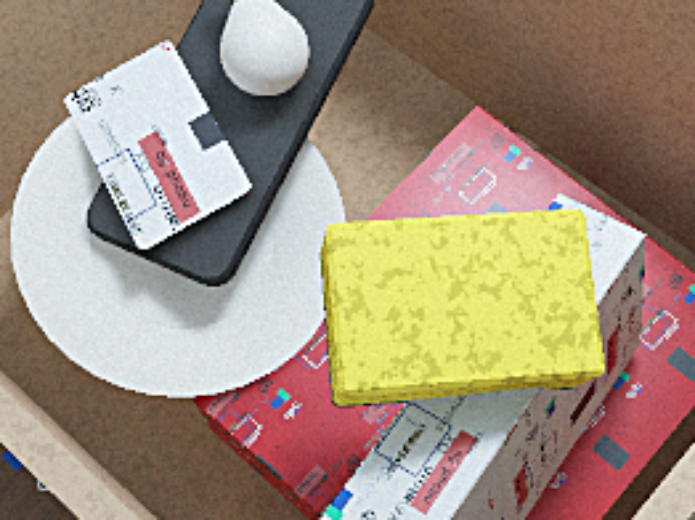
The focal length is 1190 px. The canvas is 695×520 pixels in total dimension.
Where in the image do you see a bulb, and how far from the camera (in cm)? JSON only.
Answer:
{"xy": [258, 35], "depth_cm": 49.0}

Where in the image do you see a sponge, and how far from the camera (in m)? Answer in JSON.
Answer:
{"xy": [460, 306], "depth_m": 0.392}

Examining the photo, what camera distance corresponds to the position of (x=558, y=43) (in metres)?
0.545

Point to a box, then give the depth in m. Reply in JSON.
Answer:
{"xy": [462, 481], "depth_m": 0.396}

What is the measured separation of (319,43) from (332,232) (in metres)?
0.157

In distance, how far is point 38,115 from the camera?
0.634 m

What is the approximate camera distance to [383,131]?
2.147 ft

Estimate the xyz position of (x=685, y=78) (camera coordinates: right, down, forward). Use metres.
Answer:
(0.141, -0.076, 0.491)

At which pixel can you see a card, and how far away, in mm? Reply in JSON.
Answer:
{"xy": [157, 144], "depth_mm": 519}

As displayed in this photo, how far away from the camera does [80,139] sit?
0.532 metres

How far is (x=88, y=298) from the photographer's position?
0.518 metres

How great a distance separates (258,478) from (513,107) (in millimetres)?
233

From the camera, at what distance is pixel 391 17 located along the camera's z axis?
652 millimetres

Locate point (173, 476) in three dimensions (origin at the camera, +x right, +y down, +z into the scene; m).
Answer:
(-0.085, 0.106, 0.584)

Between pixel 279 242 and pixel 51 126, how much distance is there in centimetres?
17.9

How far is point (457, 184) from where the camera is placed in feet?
1.790

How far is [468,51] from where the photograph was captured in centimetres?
61.6
